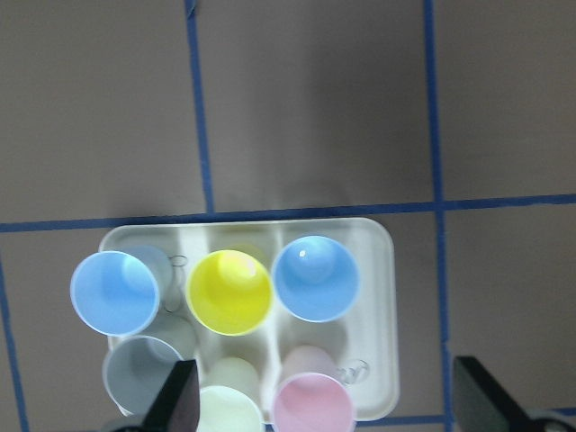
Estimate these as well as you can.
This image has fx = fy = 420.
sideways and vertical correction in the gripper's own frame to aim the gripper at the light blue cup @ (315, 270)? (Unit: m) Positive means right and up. 0.011, -0.027
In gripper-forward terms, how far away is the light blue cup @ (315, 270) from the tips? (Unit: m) 0.265
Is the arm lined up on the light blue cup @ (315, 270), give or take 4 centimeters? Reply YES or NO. YES
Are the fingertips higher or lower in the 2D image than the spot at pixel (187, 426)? higher
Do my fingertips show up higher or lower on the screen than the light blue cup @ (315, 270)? lower
